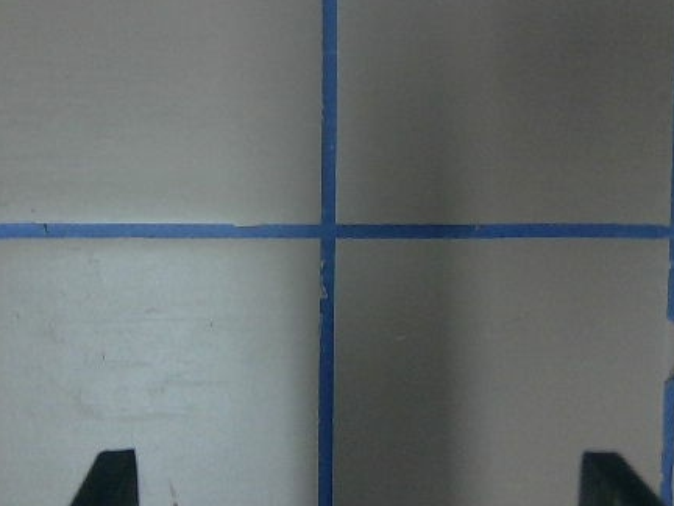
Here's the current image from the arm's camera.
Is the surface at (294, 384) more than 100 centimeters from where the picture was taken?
No.
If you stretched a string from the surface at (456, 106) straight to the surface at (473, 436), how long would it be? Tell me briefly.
They're about 22.9 centimeters apart.
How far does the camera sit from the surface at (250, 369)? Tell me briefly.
I'd estimate 50.0 centimeters.
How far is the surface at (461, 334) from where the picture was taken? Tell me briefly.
It's about 50.9 centimeters away.
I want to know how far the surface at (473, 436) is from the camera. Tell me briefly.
51.9 centimeters from the camera.
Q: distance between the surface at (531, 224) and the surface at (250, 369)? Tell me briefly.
I get 21.7 centimeters.
